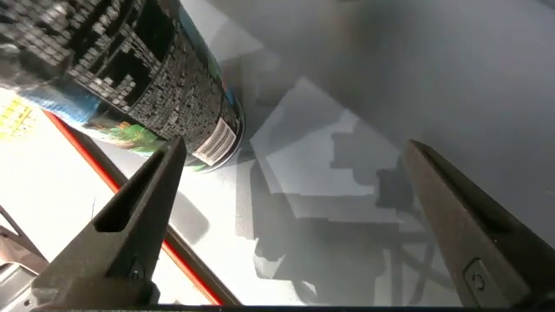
Please verify whether the lens is less than 10 cm from the surface at column 180, row 259. Reply YES or NO. NO.
What is the distance between the camera and the surface at column 316, row 107? 21.7 cm.
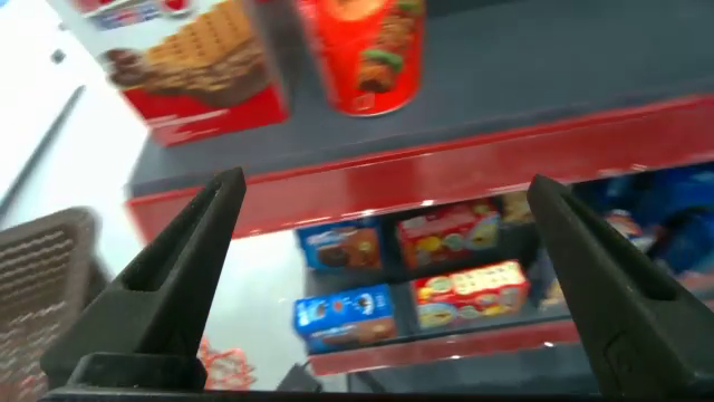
Please verify whether the lens is less than 5 cm from the surface at column 607, row 342. Reply YES or NO. NO.
What is the distance between the camera and the surface at column 669, row 195? 49.2 cm.
